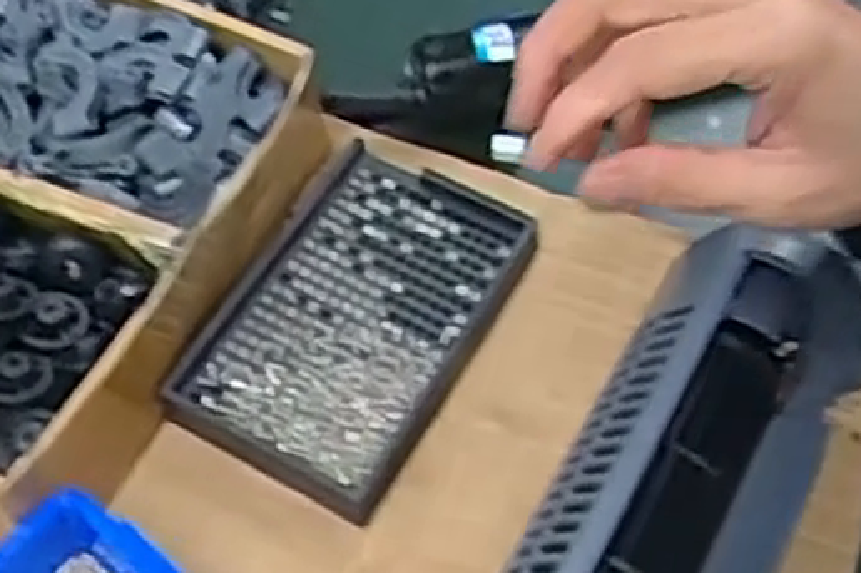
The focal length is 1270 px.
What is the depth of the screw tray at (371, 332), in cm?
50.0
